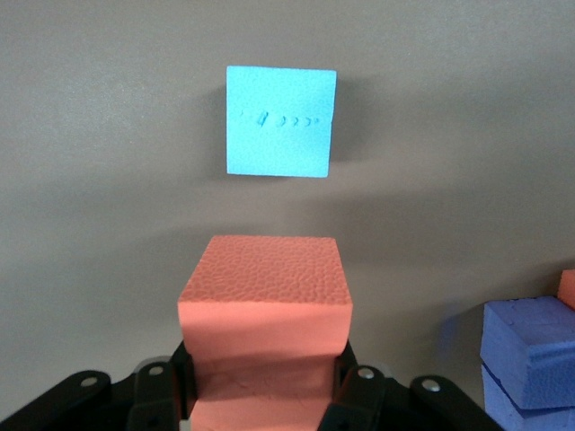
Vertical direction of the light blue block seen at 280,108 from the purple block seen at 527,343 in the frame: up
Moving the purple block seen at 527,343 over to the light blue block seen at 280,108 requires a horizontal shift in the frame to the left.
The side of the image the purple block seen at 527,343 must move toward to reach the orange block seen at 264,304 is the left.
